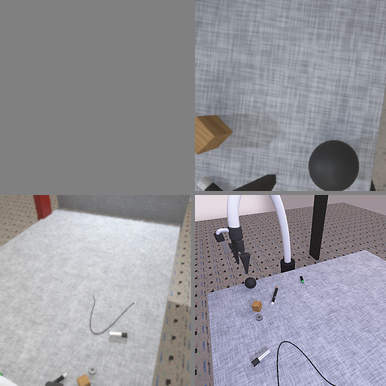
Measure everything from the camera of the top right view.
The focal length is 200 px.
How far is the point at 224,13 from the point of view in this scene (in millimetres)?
293

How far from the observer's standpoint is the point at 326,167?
0.194 metres

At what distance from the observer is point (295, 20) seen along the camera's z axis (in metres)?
0.268

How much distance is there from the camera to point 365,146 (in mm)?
236

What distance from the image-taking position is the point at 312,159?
0.686ft
